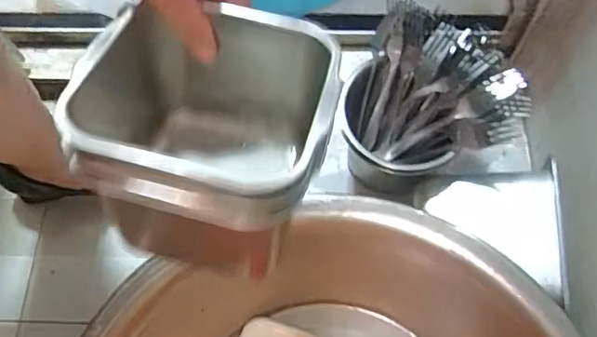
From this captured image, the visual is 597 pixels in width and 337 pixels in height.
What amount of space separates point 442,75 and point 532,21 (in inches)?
5.10

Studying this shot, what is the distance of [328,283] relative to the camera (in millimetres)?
568

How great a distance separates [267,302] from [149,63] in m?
0.302

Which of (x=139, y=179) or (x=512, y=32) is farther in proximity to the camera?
(x=512, y=32)

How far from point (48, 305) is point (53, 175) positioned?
0.158m

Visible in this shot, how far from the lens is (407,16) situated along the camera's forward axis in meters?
0.548

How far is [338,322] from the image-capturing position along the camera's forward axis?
1.928 feet

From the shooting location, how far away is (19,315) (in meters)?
0.600

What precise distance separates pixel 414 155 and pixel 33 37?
0.513 metres

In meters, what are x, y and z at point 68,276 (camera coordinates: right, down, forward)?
(-0.270, 0.126, 0.614)

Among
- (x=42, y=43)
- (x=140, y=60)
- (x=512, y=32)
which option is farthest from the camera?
(x=42, y=43)

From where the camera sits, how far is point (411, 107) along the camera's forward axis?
1.918ft

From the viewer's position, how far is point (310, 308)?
1.934 ft

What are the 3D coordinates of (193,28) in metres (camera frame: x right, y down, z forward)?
(-0.069, -0.093, 0.348)

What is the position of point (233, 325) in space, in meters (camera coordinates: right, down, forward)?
(-0.070, 0.169, 0.567)

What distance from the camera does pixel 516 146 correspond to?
658 millimetres

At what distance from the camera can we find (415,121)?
58.5cm

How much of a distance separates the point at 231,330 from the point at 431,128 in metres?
0.308

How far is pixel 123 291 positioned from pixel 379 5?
49.6cm

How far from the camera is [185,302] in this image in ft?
1.747

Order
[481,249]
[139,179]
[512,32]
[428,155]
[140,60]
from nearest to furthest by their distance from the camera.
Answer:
[139,179] → [140,60] → [481,249] → [428,155] → [512,32]

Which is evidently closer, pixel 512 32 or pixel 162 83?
pixel 162 83
